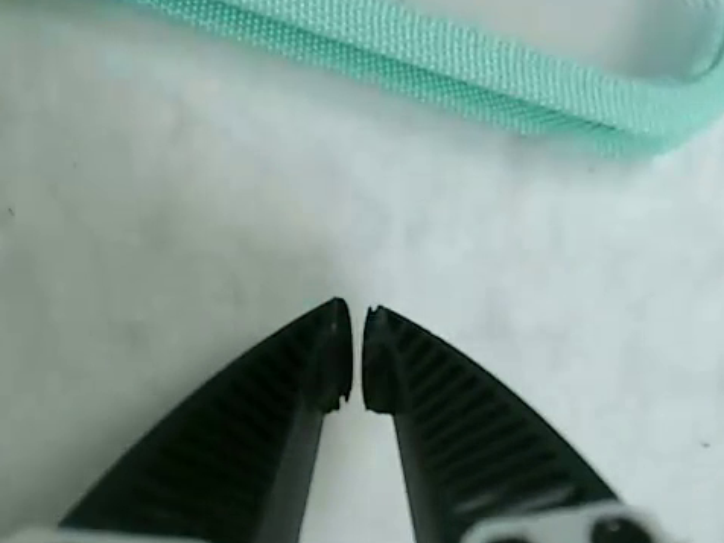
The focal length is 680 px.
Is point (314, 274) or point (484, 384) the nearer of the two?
point (484, 384)

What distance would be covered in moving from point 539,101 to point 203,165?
0.248ft

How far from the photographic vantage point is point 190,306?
0.499 feet

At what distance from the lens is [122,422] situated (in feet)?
0.492

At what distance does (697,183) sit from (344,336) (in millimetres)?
95

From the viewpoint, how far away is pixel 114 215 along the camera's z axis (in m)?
0.153

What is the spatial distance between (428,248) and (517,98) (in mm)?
40

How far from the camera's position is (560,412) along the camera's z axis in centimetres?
15.7

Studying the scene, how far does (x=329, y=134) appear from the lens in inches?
6.07

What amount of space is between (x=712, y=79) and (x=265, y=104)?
104 mm

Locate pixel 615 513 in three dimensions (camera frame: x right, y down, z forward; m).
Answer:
(0.030, 0.029, 0.080)

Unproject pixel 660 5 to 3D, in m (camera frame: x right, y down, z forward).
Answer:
(0.072, -0.064, 0.158)

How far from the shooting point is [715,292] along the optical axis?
16.0 cm

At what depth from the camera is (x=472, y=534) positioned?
0.259 ft

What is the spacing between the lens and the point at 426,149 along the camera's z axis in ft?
0.517

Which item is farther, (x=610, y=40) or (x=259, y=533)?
(x=610, y=40)

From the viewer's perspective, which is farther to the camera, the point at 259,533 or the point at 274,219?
the point at 274,219

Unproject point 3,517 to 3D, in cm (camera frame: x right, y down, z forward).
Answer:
(-7.3, 5.0, 14.7)

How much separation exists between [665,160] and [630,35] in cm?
3.1

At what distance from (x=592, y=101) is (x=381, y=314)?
0.069m

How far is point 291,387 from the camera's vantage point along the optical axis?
11.5cm
